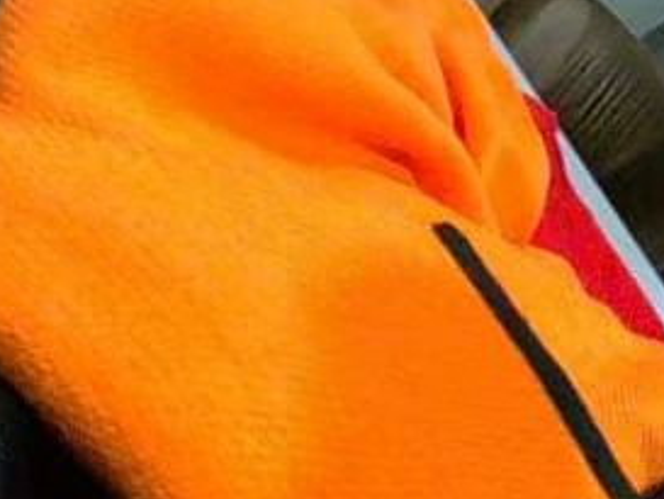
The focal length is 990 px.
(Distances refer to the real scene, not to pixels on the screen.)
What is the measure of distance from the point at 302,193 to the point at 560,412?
3.9cm

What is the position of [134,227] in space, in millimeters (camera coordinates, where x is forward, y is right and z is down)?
(81, -16, -2)

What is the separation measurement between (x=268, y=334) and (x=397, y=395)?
16mm

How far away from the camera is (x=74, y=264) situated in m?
0.076

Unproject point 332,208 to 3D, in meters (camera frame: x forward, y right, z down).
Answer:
(0.098, 0.000, -0.004)

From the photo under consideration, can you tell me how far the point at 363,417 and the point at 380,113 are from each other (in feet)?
0.171

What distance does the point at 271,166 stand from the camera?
103mm

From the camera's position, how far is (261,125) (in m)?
0.117

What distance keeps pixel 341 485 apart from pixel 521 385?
0.036 m

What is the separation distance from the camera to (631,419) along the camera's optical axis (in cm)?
12.4

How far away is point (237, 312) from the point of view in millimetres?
82

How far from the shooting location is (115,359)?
2.87 inches

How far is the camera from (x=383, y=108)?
12.6 centimetres

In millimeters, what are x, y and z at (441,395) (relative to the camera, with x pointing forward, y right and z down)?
(97, 11, 14)

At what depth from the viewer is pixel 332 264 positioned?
0.314ft

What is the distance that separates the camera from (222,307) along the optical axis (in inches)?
3.19
